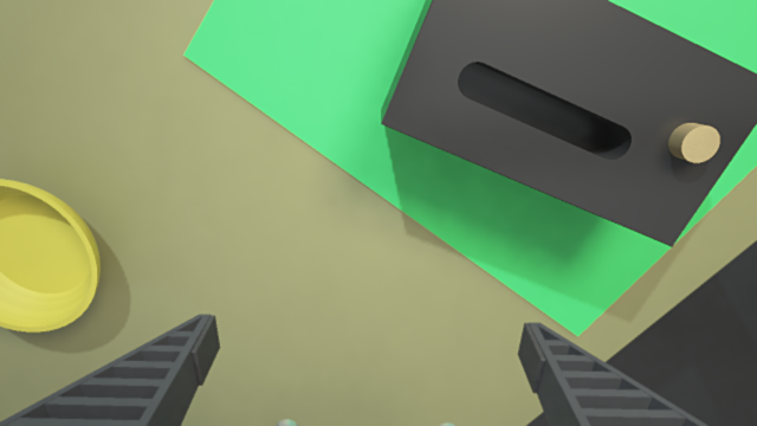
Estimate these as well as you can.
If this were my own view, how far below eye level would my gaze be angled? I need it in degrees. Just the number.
71

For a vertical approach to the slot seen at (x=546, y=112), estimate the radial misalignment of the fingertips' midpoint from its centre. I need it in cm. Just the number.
10.1

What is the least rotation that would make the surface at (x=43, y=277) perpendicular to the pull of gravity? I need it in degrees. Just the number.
0

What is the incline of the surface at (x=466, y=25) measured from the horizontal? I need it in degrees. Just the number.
0

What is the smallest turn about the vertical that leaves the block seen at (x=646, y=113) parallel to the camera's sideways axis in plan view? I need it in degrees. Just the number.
23

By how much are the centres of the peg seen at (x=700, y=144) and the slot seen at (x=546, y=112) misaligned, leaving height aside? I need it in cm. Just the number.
6.9

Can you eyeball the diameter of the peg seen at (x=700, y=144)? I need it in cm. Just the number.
1.7

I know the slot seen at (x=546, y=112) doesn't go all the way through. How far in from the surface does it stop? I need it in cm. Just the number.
2.2

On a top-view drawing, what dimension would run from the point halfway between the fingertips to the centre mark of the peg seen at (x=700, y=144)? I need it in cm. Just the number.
15.5

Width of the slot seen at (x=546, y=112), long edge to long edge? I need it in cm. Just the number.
1.7

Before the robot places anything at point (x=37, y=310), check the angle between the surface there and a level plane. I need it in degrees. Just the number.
57

